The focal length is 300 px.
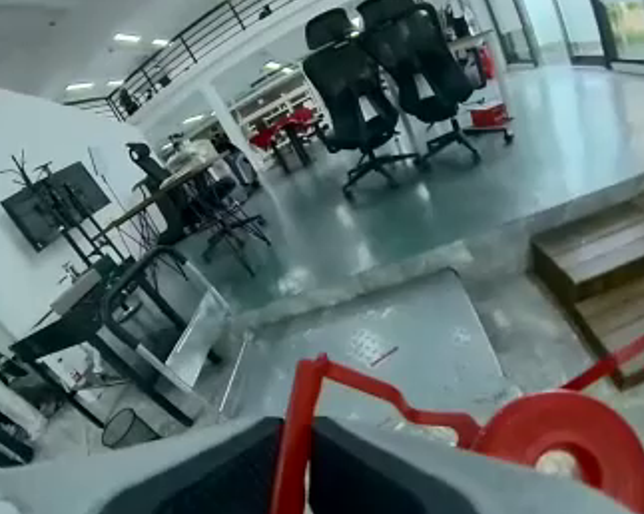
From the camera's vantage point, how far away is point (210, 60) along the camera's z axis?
5326 millimetres

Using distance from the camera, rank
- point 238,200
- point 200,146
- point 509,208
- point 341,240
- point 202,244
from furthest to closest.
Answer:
point 238,200 > point 200,146 > point 202,244 > point 341,240 > point 509,208

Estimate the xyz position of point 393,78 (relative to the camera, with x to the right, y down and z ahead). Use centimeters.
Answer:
(46.6, -112.6, 175.1)

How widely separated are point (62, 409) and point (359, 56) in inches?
148.43

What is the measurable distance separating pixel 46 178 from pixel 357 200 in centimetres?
343.6

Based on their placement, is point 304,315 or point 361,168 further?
point 361,168

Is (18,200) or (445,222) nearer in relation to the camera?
(445,222)

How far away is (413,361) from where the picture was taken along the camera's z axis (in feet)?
3.204

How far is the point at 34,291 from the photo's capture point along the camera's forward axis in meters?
2.278

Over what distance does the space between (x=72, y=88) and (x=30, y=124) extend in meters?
3.914

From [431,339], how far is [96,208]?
153.52 inches

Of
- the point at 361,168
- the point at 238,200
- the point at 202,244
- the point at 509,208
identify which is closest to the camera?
the point at 509,208

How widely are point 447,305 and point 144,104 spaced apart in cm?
723.0

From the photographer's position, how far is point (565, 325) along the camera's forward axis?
3.182 feet

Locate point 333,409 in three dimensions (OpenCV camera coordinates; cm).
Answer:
(4.7, 51.8, 95.7)

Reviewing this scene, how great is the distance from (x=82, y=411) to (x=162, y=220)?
3.244 metres

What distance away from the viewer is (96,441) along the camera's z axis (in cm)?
150.2

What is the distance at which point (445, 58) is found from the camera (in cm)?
150.1

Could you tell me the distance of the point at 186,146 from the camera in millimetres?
3442

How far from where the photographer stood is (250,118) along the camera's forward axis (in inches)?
249.54

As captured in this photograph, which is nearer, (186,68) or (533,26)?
(533,26)

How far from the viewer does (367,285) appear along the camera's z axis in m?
1.361

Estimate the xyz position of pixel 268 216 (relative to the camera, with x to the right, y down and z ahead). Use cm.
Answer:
(-51.3, -39.5, 284.3)
